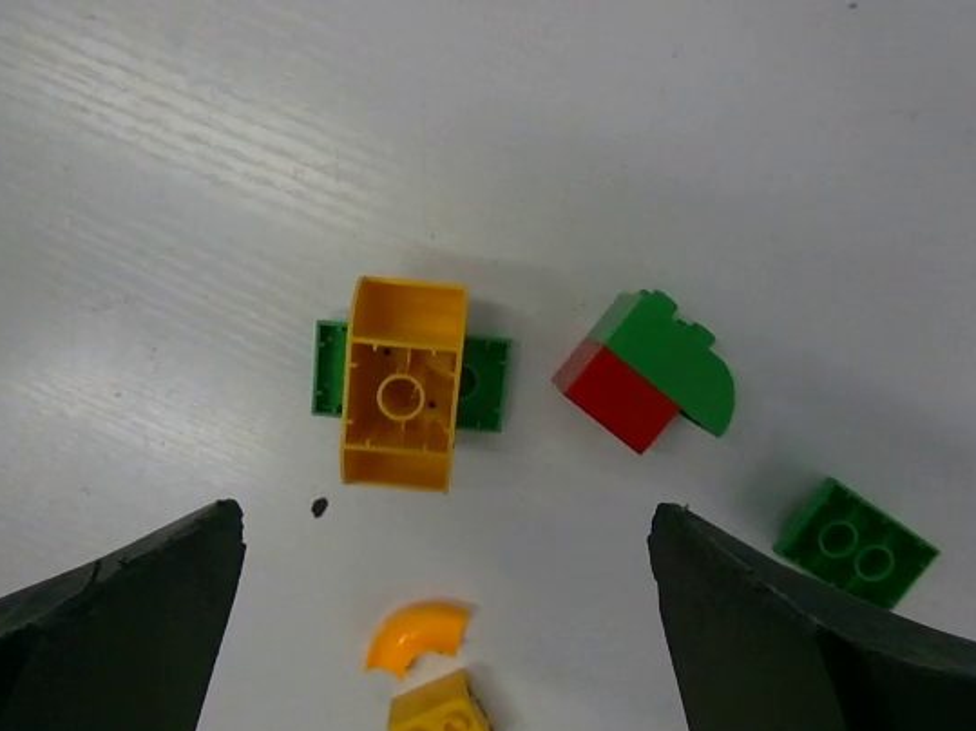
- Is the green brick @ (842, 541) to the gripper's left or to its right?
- Right.
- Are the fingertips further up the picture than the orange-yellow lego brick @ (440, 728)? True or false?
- True.
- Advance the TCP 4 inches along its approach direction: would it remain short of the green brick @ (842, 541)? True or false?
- False.
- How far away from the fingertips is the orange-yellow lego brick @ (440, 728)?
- 13.8 centimetres.
